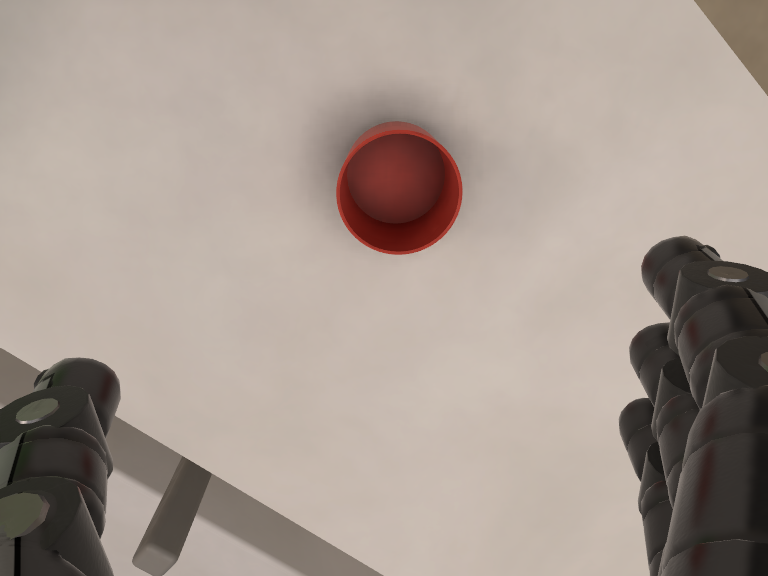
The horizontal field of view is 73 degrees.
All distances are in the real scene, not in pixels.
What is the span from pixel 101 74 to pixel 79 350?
0.850 ft

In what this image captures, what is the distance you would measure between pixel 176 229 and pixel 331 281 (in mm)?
143

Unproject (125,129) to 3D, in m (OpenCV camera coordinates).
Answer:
(-0.210, -0.129, 0.417)

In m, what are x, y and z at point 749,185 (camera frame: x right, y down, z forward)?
(0.315, -0.088, 0.443)

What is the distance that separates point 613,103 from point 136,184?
400 millimetres

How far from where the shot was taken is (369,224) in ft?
1.38

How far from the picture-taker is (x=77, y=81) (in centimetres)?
40.2

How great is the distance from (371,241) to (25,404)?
0.954ft

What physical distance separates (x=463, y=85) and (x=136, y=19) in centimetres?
25.3

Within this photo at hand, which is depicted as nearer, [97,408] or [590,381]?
[97,408]

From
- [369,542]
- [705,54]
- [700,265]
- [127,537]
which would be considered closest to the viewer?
[700,265]

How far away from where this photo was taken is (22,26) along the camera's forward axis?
0.39 meters

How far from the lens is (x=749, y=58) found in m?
1.12

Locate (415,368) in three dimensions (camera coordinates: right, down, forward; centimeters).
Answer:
(3.1, 8.0, 51.3)

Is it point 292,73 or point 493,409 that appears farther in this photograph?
point 493,409

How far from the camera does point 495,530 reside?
1.986ft

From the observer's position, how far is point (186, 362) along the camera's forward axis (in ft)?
1.66

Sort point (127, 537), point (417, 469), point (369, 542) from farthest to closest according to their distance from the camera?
1. point (127, 537)
2. point (369, 542)
3. point (417, 469)

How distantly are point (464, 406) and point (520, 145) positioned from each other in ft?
0.87

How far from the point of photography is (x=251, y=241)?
0.46 m

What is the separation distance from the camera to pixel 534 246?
1.519ft

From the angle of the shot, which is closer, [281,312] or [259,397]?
[281,312]

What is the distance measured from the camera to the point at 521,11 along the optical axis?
0.39 meters
